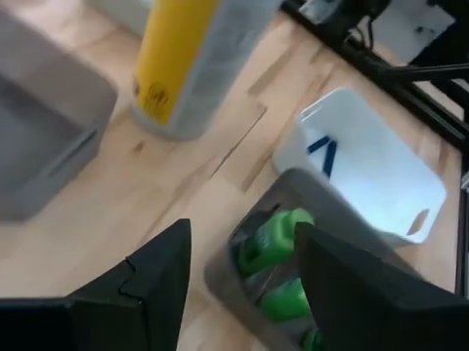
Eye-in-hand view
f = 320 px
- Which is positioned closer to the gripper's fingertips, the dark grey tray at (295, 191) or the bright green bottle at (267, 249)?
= bright green bottle
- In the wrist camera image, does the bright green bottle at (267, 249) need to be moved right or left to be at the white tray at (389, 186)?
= right
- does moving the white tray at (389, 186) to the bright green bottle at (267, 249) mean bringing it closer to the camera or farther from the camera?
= closer
